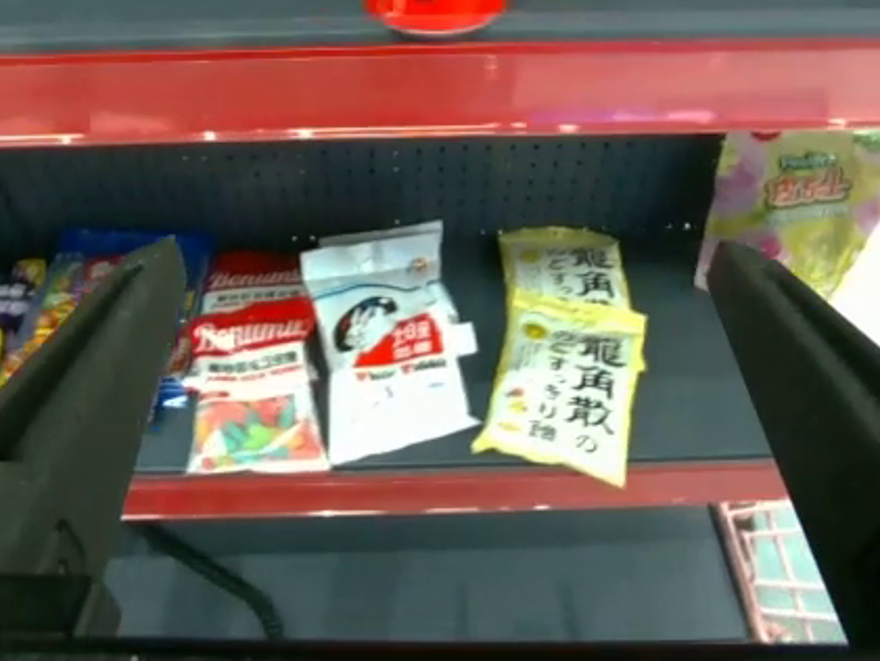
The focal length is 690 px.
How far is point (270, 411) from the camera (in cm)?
63.7
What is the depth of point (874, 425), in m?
0.08
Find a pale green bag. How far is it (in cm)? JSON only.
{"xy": [801, 201], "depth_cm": 66.9}
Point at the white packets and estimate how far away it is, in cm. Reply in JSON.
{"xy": [391, 344], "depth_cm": 66.1}
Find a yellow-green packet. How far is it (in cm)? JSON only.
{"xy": [573, 352], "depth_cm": 67.1}
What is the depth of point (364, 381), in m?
0.65
